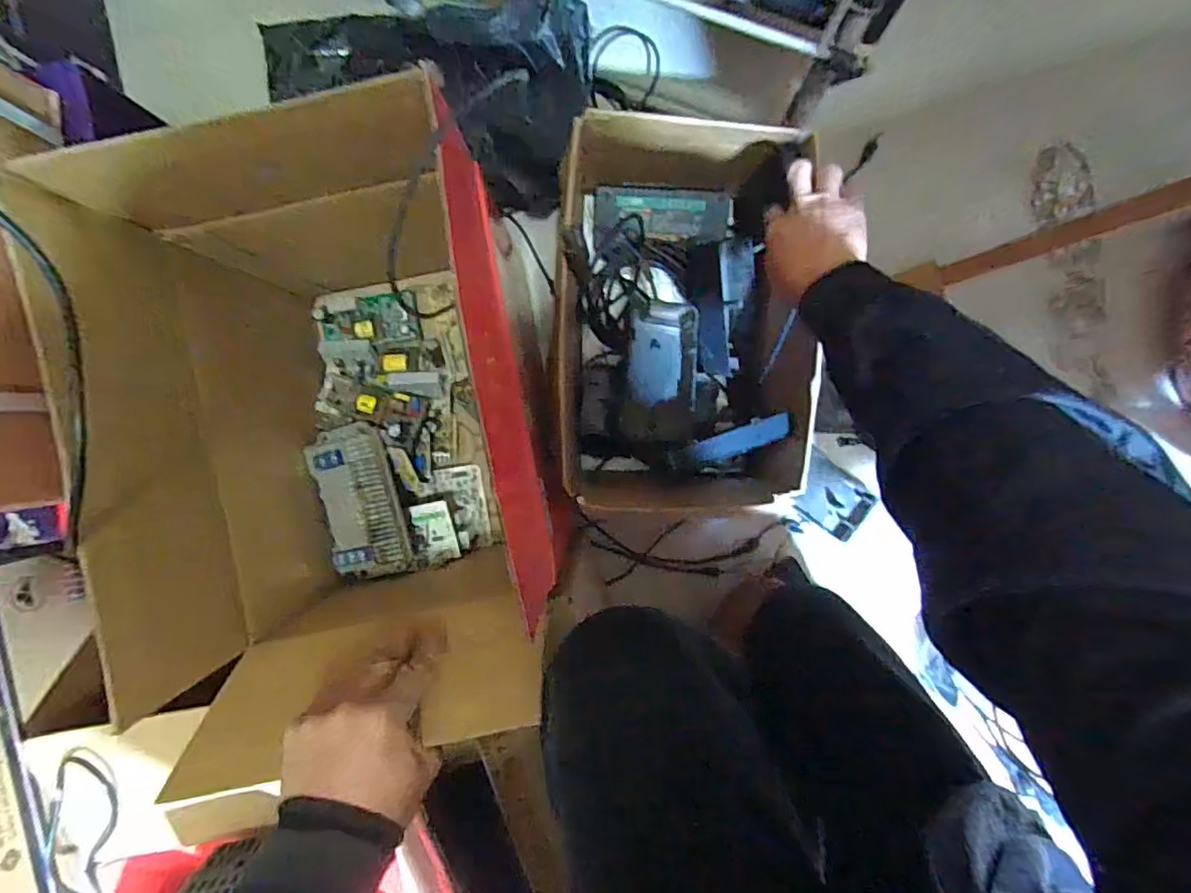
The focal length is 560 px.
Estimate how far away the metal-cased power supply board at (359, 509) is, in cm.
64.8
